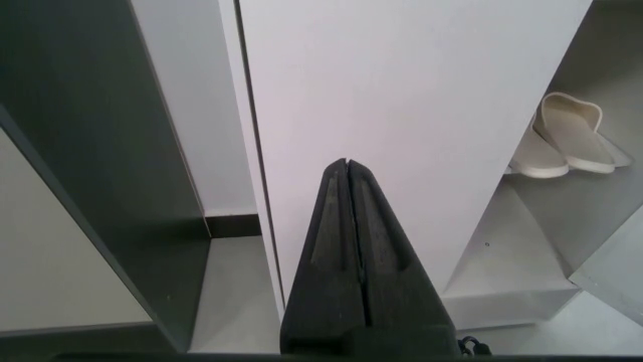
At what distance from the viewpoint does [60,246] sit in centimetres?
40.8

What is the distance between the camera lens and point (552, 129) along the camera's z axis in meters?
0.544

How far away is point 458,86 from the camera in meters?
0.291

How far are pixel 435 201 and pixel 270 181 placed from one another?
0.203 m

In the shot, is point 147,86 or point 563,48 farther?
point 147,86

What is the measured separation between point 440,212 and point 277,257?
0.726 ft

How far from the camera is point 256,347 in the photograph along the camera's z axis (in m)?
0.709

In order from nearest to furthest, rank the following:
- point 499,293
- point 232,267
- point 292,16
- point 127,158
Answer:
1. point 292,16
2. point 127,158
3. point 499,293
4. point 232,267

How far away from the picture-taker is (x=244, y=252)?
2.885 feet

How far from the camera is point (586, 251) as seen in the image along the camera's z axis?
0.598 m

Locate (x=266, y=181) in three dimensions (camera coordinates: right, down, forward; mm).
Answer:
(-53, -5, 343)

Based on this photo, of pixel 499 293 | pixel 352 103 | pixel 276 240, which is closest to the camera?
pixel 352 103

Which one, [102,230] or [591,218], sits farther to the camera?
[591,218]

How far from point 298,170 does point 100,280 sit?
1.140 feet

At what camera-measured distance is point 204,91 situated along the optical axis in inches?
25.17

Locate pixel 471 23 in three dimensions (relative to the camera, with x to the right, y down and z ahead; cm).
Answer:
(12.0, -12.7, 25.3)

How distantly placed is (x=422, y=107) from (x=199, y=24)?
438mm

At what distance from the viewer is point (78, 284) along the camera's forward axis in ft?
1.536

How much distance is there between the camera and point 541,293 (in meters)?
0.635

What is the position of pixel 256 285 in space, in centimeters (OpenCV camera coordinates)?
(-15.0, 24.4, 81.6)

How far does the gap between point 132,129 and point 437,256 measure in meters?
0.515

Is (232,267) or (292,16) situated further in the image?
(232,267)

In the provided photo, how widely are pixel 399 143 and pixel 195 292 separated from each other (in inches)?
25.27
